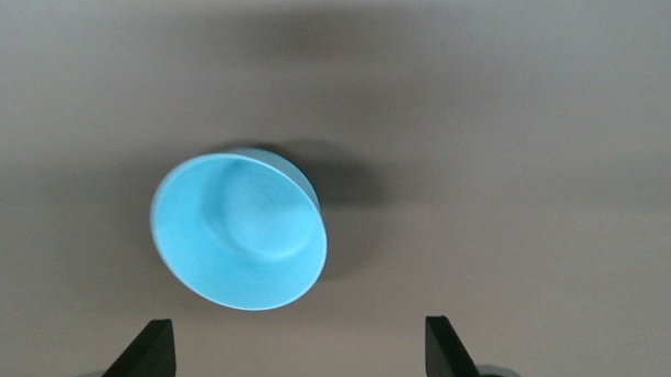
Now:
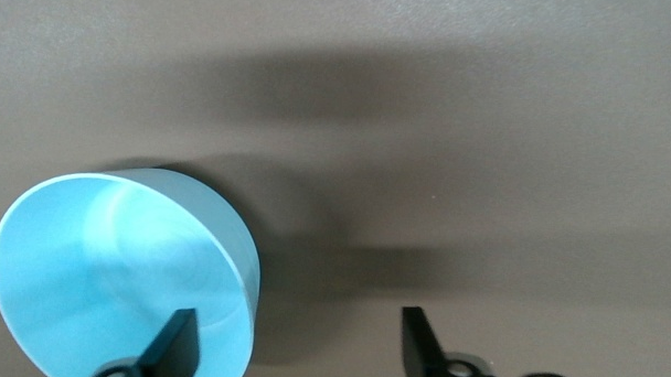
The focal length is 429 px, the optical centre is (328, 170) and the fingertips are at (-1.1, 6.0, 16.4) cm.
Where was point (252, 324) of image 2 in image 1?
[325, 234]
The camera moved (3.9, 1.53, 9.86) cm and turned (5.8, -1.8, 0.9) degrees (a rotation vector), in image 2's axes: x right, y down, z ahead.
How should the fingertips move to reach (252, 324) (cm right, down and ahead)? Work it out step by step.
Same point in image 1: (325, 234)
Lens distortion: small
Without the rotation = (325, 234) rotated by (-5.8, 1.8, -0.9) degrees = (340, 279)
Shift in x = 340 - 252 = 88 px
Pixels from centre = 340 - 328 = 12 px
Depth = (focal length * move right - pixels from centre * move ahead) / shift = (429 * 3.9 - 12 * 9.86) / 88 = (1673.1 - 118.32) / 88 = 1554.78 / 88 = 17.7 cm
Right of the camera = (x - centre x) * depth / focal length = (252 - 328) * 17.7 / 429 = -3.1 cm
Down from the camera = (y - centre y) * depth / focal length = (324 - 170) * 17.7 / 429 = 6.4 cm
From the fingertips = (right, down, depth) - fingertips = (-3.1, 6.4, 17.7) - (-1.1, 6.0, 16.4) = (-2.0, 0.4, 1.3) cm
Would closing now pinch that exact spot? maybe
